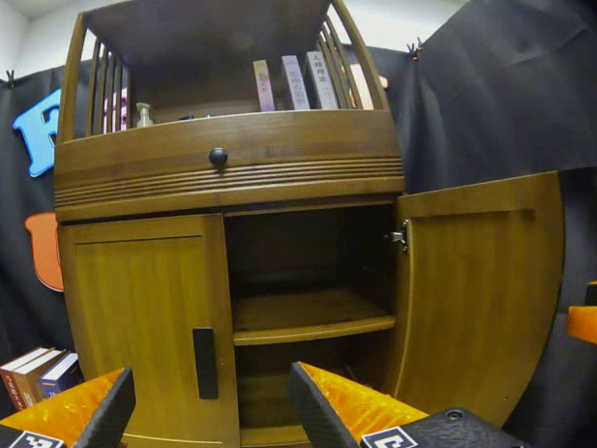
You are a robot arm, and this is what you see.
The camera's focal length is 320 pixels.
Identify whichever of the point at (x=193, y=56) and the point at (x=172, y=231) lies farther from the camera.
Answer:
The point at (x=193, y=56).
Identify whichever of the point at (x=330, y=188) and the point at (x=148, y=79) lies farther from the camera.
Answer:
The point at (x=148, y=79).
Identify whichever of the point at (x=24, y=83) and the point at (x=355, y=113) lies farther from the camera.
Answer:
The point at (x=24, y=83).
